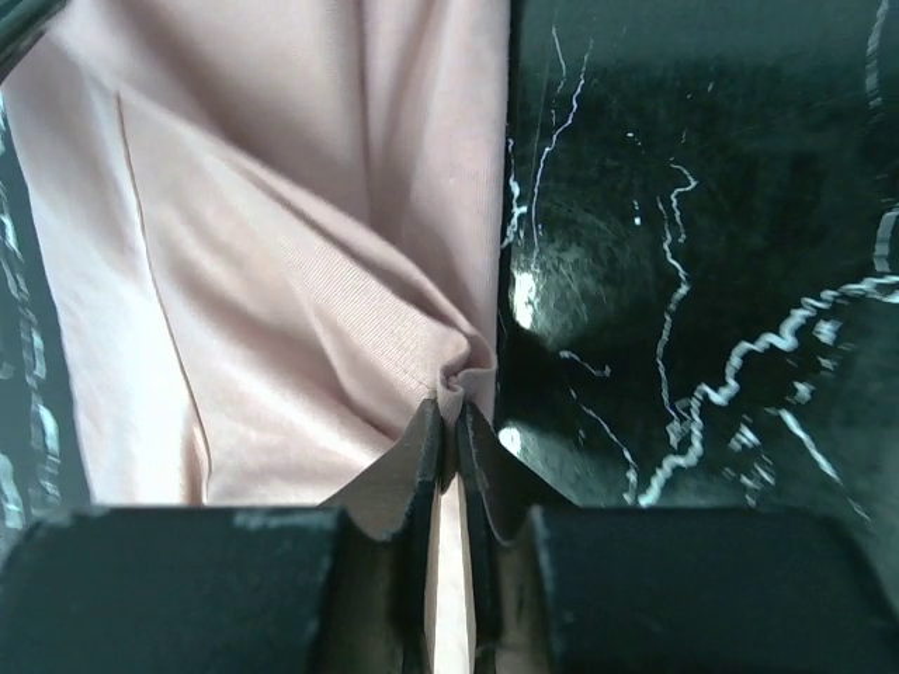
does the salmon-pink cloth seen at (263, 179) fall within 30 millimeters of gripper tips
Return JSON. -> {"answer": false}
